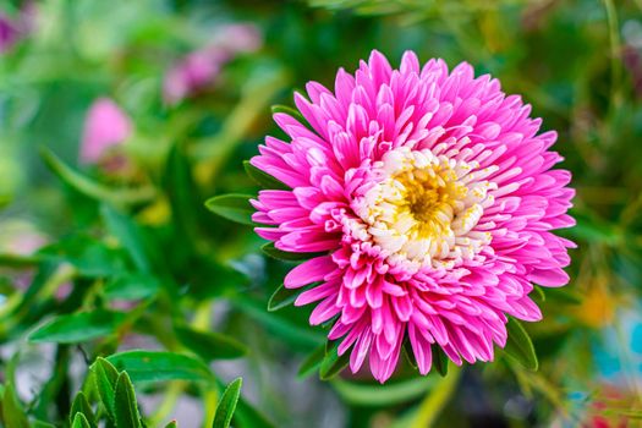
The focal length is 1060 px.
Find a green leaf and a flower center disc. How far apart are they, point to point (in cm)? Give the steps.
Green leaf: pixel (93, 185), depth ~ 33.0 cm
Flower center disc: pixel (426, 208), depth ~ 23.9 cm
Difference across the image ~ 9.4 cm
Depth difference = 33.0 - 23.9 = 9.1 cm
Straight-line distance = sqrt(difference across the image**2 + depth difference**2) = sqrt(9.4**2 + 9.1**2) = 13.1 cm
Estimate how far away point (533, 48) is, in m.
0.41
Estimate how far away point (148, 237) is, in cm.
29.7
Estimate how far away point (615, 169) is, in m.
0.36
